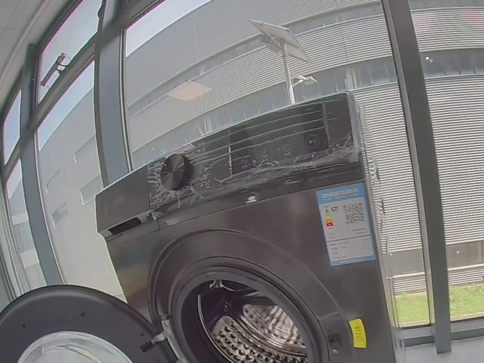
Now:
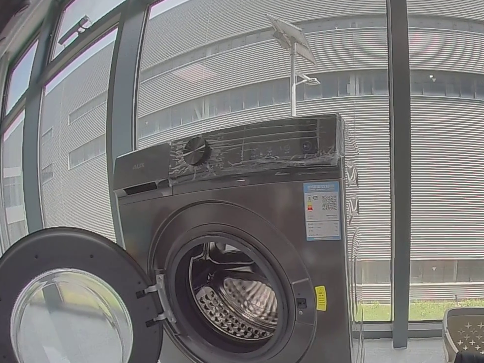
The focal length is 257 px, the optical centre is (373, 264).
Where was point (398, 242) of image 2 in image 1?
[431, 238]
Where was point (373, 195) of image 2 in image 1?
[396, 186]
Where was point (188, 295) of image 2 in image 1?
[202, 336]
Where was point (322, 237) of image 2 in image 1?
[351, 260]
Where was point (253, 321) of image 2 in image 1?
[282, 347]
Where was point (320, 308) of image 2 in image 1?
[359, 344]
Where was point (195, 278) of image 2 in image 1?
[208, 314]
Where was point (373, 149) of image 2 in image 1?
[388, 137]
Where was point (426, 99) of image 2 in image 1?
[439, 74]
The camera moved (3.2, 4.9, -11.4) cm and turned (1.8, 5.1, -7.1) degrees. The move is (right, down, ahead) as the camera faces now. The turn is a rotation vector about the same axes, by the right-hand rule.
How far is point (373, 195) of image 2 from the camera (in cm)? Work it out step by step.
Same point in image 1: (396, 186)
Lens distortion: small
With the camera's turn undone = (396, 186) rotated by (-1.8, -5.1, 7.1) degrees = (382, 197)
Disparity in x = 382 - 373 = 9 px, too small to triangulate
Estimated depth ~ 108.6 cm
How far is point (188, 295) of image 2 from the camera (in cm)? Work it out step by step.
Same point in image 1: (202, 336)
Lens distortion: too large to triangulate
Estimated depth ~ 59.2 cm
